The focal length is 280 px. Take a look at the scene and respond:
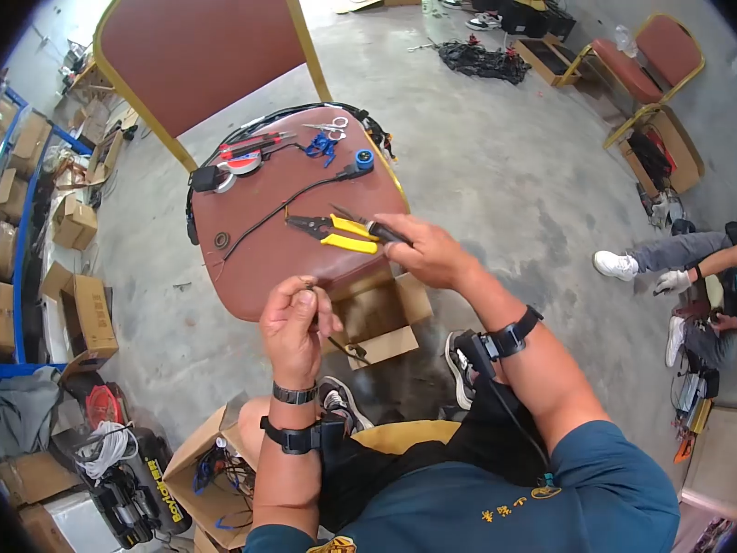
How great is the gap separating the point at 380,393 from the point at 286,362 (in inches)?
24.16

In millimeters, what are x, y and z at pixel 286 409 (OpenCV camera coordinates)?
(-102, 162, 309)

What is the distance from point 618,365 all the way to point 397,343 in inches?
38.39

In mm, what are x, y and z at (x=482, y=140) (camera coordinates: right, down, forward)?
(448, -542, 967)

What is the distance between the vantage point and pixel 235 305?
473 millimetres

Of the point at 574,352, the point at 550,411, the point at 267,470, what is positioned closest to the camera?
the point at 550,411

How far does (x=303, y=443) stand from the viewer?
1.019ft

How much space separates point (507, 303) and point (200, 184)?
0.562m

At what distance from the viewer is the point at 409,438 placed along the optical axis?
1.770 feet

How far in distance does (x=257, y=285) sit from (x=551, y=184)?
111.9 centimetres

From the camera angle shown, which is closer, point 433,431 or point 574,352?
point 433,431

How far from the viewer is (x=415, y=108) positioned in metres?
1.008

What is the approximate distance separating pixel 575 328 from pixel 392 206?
854 mm

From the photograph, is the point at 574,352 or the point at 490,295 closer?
the point at 490,295

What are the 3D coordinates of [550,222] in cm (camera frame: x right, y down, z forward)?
(69.1, -20.9, 90.5)

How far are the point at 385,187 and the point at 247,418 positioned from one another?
1.480 ft

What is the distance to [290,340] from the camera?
0.295 m

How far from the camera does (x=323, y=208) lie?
0.470m

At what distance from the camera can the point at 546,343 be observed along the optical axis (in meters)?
0.290

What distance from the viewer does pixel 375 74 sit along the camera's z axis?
3.492 feet

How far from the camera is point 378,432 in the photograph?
1.906ft

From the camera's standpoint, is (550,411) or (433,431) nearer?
(550,411)

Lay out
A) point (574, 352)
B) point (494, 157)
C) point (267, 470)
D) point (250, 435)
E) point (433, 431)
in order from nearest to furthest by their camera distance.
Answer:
point (267, 470) → point (250, 435) → point (433, 431) → point (574, 352) → point (494, 157)
